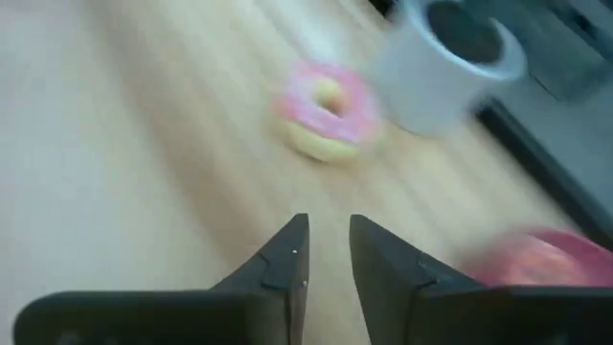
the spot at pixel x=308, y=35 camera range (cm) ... 29.1
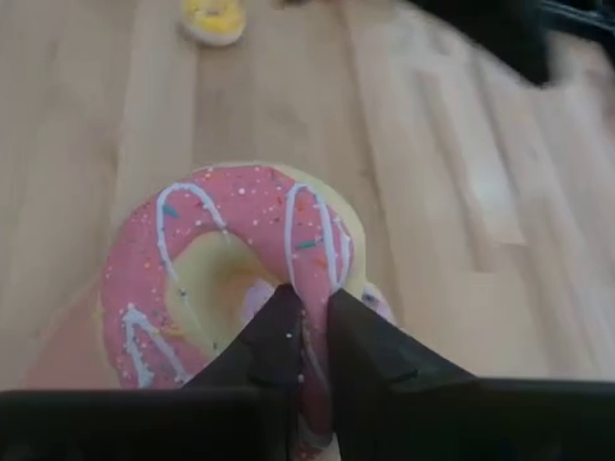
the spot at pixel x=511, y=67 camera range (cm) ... 16.3
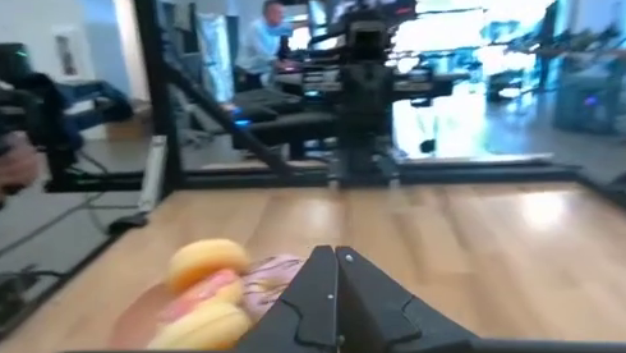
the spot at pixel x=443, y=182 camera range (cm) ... 74.8
